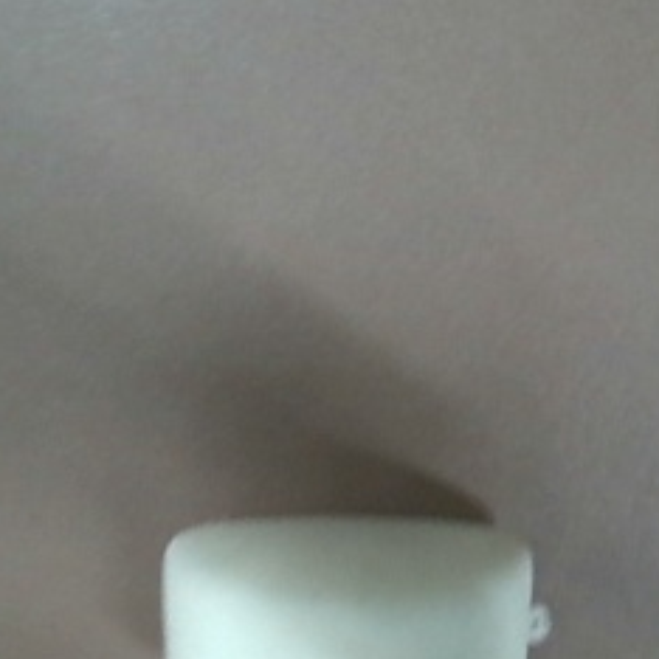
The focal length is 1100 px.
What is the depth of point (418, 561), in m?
0.18
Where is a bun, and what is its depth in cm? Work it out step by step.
Position in the image: (353, 649)
Opposite edges: (164, 654), (528, 654)
Span in pixels = 528 - 164 = 364 px
Real span ≈ 6.2 cm
Depth = focal length × real span / span in pixels = 1100 × 6.2 / 364 = 18.7 cm
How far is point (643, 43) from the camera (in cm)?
18.6
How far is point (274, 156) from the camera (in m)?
0.19
